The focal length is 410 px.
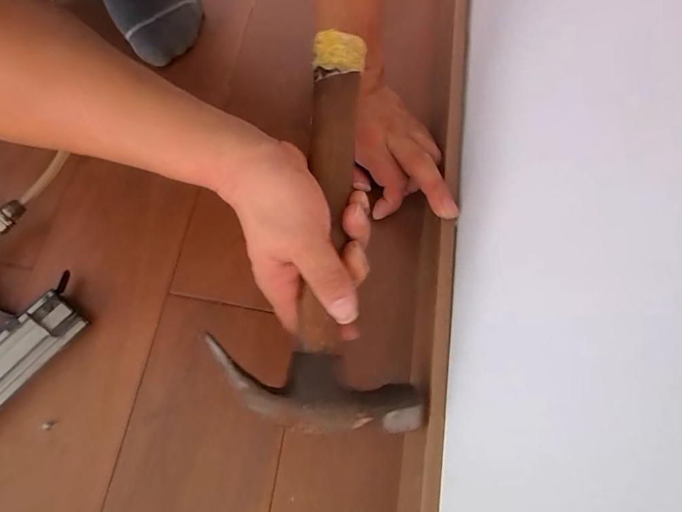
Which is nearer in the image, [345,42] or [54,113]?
[54,113]

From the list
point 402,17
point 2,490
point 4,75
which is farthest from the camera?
point 402,17

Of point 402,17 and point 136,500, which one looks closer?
point 136,500

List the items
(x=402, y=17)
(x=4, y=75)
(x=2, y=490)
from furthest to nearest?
(x=402, y=17) → (x=2, y=490) → (x=4, y=75)

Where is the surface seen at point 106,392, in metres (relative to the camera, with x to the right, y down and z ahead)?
(-0.191, 0.110, 0.321)

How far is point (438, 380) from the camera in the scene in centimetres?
29.9

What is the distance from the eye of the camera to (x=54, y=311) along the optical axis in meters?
0.311

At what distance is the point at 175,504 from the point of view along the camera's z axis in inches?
11.95

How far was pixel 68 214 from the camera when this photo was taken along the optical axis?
0.374m

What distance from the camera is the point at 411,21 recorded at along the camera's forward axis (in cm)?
49.6

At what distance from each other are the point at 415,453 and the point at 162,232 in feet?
0.951

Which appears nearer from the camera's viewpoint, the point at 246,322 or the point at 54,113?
the point at 54,113

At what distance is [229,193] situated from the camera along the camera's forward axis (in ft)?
0.850

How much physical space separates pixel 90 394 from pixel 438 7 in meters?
0.540

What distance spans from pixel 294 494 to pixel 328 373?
0.116 m

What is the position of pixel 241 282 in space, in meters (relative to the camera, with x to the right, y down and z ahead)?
(-0.092, 0.024, 0.372)

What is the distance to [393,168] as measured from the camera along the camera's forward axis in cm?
36.2

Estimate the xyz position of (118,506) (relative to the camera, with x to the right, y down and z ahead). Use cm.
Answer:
(-16.7, 18.8, 29.8)

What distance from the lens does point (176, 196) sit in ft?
1.268

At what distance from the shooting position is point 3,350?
29.7 cm

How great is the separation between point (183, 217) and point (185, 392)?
16.0cm

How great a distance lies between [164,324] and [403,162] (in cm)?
24.7

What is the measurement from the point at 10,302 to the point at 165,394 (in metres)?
0.160
